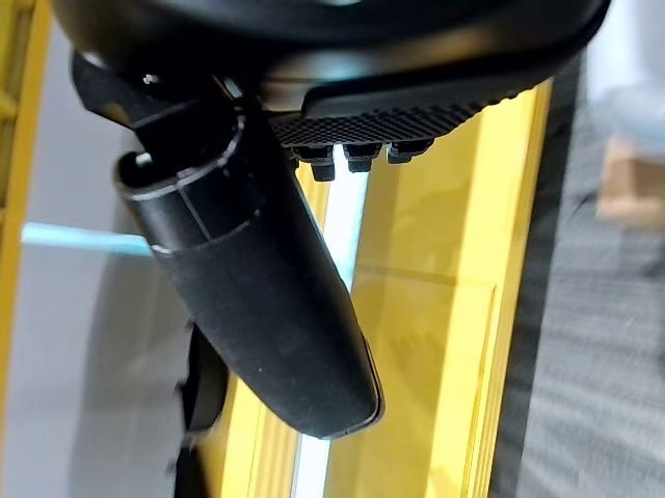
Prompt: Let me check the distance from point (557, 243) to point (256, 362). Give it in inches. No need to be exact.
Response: Looks like 29 inches.

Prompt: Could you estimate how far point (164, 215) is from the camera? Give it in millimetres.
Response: It's roughly 64 millimetres from the lens.

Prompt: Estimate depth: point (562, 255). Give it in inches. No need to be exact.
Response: That's 25 inches.

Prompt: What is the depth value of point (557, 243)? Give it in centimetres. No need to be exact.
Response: The depth is 65 centimetres.

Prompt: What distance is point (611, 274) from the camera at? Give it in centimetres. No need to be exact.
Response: 56 centimetres or so.

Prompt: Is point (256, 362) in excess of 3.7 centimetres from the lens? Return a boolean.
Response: true

